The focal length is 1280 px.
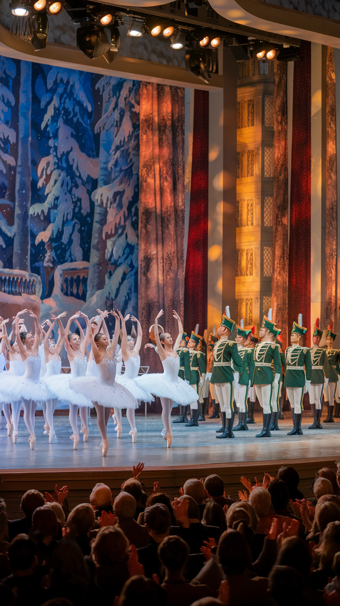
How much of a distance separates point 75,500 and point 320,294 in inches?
558

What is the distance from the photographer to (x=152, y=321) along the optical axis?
82.3 feet

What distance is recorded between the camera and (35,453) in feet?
42.1

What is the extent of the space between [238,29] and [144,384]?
7378 millimetres

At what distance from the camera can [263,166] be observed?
26.4 metres

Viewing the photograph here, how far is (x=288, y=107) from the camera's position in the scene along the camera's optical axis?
82.9ft

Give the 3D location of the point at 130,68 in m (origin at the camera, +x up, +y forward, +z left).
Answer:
(4.15, 22.66, 0.71)

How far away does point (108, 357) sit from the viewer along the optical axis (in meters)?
13.0

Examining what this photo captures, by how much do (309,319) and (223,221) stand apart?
97.6 inches

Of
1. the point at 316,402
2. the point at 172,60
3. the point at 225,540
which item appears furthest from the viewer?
the point at 172,60

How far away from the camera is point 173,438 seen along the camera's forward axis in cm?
1616

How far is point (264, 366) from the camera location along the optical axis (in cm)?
1742

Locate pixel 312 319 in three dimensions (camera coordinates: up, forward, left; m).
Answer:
(-0.31, 23.59, -2.62)

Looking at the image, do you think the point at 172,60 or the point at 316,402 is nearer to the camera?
the point at 316,402

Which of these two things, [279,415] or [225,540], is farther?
[279,415]

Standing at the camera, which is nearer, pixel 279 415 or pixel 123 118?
pixel 279 415

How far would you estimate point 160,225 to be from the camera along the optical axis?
83.5ft

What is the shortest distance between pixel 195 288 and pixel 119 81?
14.7 feet

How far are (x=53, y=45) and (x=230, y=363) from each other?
271 inches

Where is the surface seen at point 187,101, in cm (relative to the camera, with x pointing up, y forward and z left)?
(414, 2642, -36)

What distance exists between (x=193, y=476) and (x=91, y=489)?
2.71 feet

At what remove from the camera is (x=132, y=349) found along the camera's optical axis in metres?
17.6

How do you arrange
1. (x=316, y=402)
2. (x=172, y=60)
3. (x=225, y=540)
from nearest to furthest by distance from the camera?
(x=225, y=540), (x=316, y=402), (x=172, y=60)
